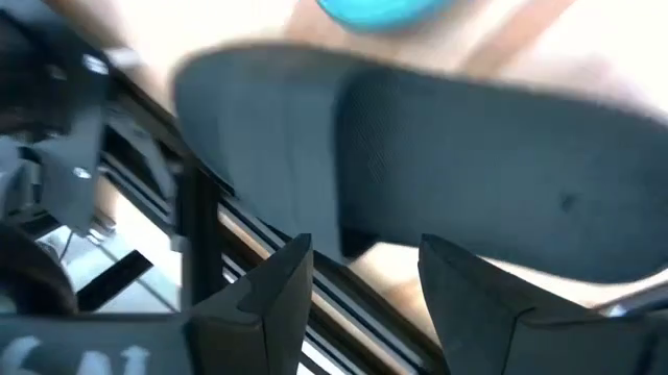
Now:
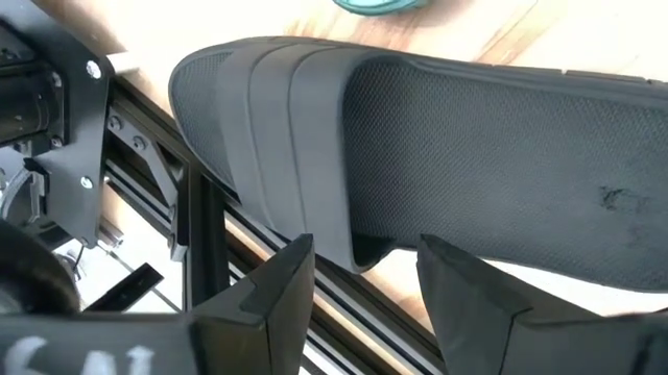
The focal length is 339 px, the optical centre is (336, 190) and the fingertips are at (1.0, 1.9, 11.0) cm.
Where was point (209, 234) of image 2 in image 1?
[204, 227]
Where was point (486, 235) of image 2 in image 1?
[466, 233]
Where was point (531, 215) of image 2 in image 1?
[501, 215]
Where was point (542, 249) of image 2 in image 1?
[512, 246]
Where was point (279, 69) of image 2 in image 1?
[277, 80]
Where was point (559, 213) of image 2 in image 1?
[525, 214]
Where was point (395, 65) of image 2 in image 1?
[383, 78]
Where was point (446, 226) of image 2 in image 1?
[429, 224]
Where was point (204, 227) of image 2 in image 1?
[198, 220]
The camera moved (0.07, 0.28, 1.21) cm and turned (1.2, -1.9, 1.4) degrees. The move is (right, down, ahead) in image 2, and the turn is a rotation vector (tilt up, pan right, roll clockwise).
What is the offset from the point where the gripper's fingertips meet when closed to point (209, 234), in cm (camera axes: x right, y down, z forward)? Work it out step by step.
Same point in image 1: (204, 227)
Lens distortion: small
With the camera's turn undone = (204, 227) rotated by (-1.2, 1.9, -1.4) degrees = (217, 237)
Disparity in x = 217 - 209 = 8 px, too small to triangulate
Depth ≈ 18.5 cm
Right of the camera = (x - centre x) * depth / focal length = (209 - 336) * 18.5 / 339 = -6.9 cm
Down from the camera = (y - centre y) * depth / focal length = (234 - 190) * 18.5 / 339 = 2.4 cm
Offset = (right, down, depth) - fingertips = (-6.9, 2.4, 18.5) - (1.0, 1.9, 11.0) = (-7.9, 0.5, 7.5) cm
Between the fingers? no
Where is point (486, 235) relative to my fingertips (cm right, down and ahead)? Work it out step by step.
Same point in image 1: (466, 233)
Lens distortion: small
With the camera's turn undone = (466, 233) rotated by (-1.2, 1.9, -1.4) degrees = (481, 237)
Disparity in x = 481 - 486 = -5 px, too small to triangulate
Depth ≈ 14.5 cm
Right of the camera = (x - centre x) * depth / focal length = (486 - 336) * 14.5 / 339 = 6.4 cm
Down from the camera = (y - centre y) * depth / focal length = (235 - 190) * 14.5 / 339 = 1.9 cm
Offset = (right, down, depth) - fingertips = (6.4, 1.9, 14.5) - (1.0, 1.9, 11.0) = (5.4, 0.0, 3.5) cm
Between the fingers? no
